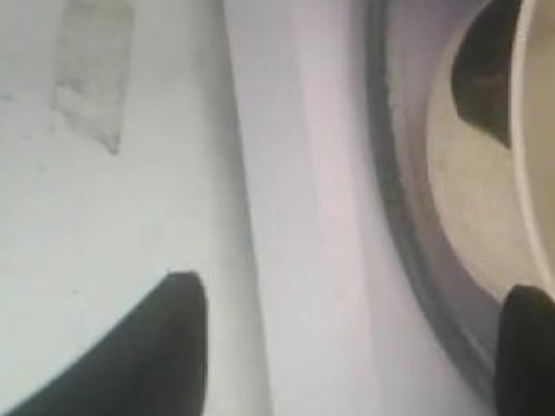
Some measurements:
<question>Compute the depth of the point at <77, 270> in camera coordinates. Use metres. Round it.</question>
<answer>I'd say 0.22 metres.</answer>
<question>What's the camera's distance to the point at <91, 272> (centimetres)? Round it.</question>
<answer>Close to 22 centimetres.</answer>
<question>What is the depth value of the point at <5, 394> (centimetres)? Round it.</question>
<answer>I'd estimate 20 centimetres.</answer>
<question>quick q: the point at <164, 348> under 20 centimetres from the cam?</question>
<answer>yes</answer>
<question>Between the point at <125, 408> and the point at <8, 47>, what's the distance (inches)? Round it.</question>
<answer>My estimate is 6 inches.</answer>
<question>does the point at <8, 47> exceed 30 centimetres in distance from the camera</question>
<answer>no</answer>
